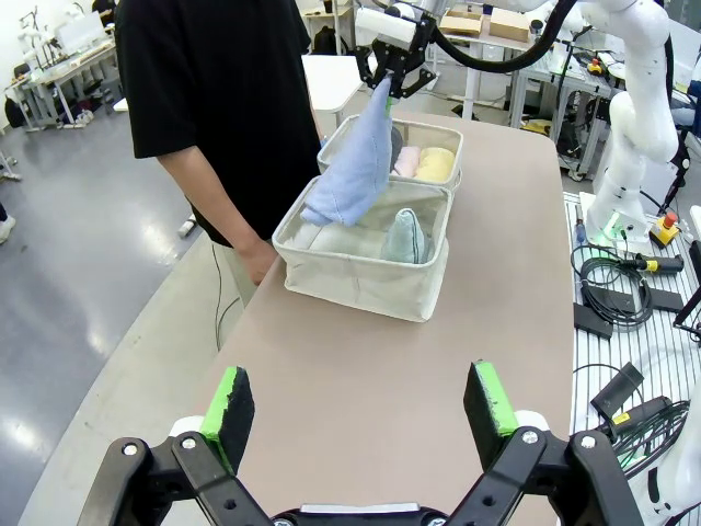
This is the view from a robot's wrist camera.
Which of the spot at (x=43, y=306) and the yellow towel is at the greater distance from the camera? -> The spot at (x=43, y=306).
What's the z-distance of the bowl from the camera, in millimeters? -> I can't spot any bowl.
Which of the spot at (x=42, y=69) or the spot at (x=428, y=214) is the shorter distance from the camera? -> The spot at (x=428, y=214).
